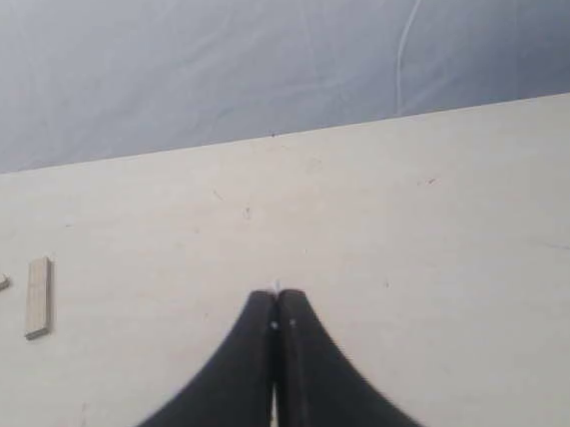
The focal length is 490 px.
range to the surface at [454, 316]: 37 cm
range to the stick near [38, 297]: 46 cm
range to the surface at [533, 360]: 33 cm
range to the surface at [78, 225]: 57 cm
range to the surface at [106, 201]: 61 cm
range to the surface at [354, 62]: 81 cm
